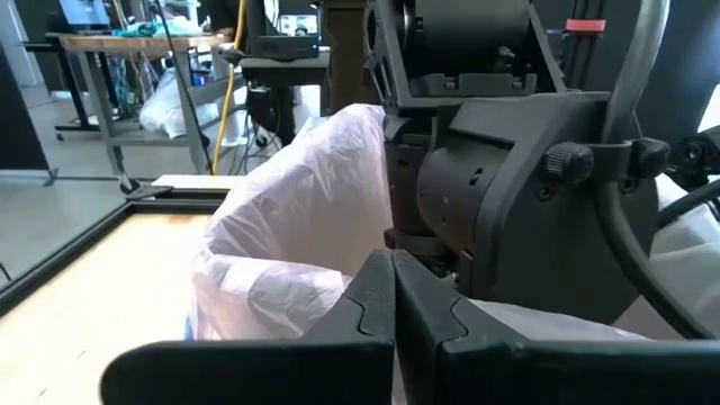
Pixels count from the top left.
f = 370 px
Find the depth of the spot at pixel [255, 92].
Answer:
104cm
Find the depth of the spot at pixel [623, 152].
Answer:
11cm
Find the depth of the spot at pixel [573, 201].
Answer:
11cm
Find the depth of the spot at pixel [79, 18].
Answer:
327cm
Find the depth of the spot at pixel [479, 198].
Answer:
12cm
Find the depth of the spot at pixel [201, 155].
Answer:
257cm
